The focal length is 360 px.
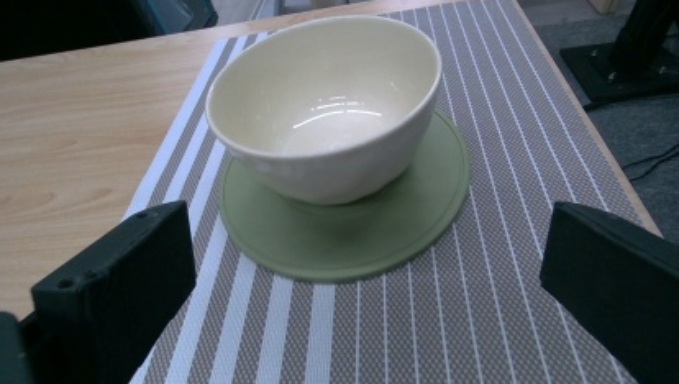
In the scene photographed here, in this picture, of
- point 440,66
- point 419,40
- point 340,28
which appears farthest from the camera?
point 340,28

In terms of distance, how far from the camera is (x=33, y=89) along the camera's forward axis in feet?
1.308

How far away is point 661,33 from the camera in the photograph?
1.075 metres

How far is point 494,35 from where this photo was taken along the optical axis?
29.8cm

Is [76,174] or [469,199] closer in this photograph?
[469,199]

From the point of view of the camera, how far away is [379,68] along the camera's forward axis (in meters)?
0.225

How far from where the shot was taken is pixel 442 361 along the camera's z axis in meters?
0.152

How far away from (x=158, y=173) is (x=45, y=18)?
133.2 cm

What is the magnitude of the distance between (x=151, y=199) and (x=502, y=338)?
230 mm

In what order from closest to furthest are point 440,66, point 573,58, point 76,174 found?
1. point 440,66
2. point 76,174
3. point 573,58

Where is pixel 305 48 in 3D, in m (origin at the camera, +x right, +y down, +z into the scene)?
(-0.021, -0.092, 0.226)

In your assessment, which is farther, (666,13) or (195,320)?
(666,13)

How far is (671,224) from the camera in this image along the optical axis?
85.0cm

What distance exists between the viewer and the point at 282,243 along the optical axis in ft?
0.652

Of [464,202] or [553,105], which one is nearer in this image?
[464,202]

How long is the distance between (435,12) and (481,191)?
0.220 metres

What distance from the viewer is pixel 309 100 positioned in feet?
0.798

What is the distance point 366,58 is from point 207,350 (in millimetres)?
189

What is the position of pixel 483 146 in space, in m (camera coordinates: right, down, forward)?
(0.090, -0.028, 0.223)

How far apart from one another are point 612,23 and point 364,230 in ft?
5.656

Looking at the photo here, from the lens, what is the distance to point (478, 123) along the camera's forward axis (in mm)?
237

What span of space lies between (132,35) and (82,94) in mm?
1156

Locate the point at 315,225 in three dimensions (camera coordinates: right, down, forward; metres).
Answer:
(-0.013, 0.019, 0.202)
